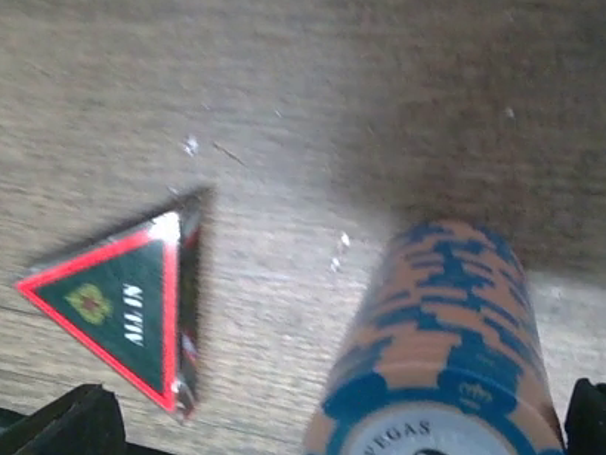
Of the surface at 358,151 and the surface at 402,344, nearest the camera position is the surface at 402,344.
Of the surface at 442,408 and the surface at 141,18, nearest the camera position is the surface at 442,408.
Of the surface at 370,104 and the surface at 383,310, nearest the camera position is the surface at 383,310.
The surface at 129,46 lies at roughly 0.153 m from the camera.
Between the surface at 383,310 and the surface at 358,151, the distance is 0.054 m.
